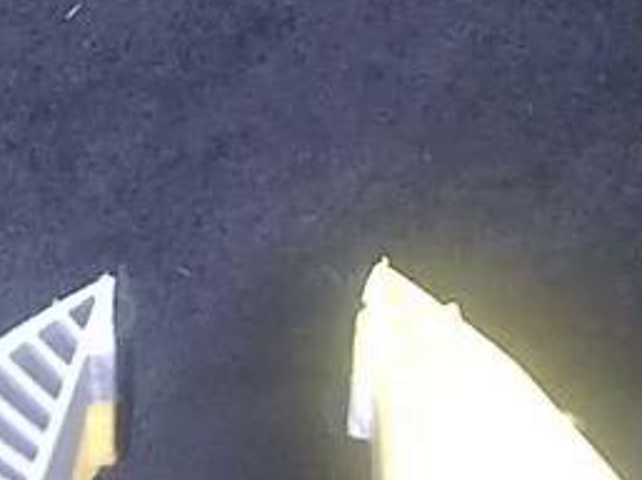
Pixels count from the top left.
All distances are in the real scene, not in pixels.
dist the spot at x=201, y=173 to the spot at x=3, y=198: 2.8 centimeters.
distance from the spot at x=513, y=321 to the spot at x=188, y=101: 5.6 centimeters.
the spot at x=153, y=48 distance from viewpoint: 15.8 centimeters.
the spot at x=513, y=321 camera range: 16.7 centimeters.
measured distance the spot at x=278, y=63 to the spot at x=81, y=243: 3.8 centimeters.
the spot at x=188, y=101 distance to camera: 15.9 centimeters.
